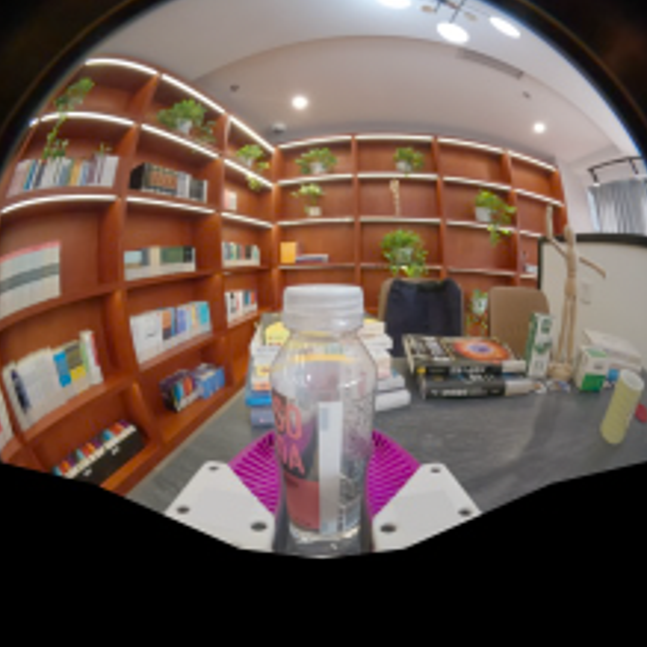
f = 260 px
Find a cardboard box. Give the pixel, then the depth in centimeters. [539, 347], 37 cm
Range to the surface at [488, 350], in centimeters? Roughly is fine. roughly 44 cm
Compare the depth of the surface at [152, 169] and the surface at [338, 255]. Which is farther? the surface at [338, 255]
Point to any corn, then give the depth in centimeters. not found
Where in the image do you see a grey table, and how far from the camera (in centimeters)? [494, 438], 26 cm
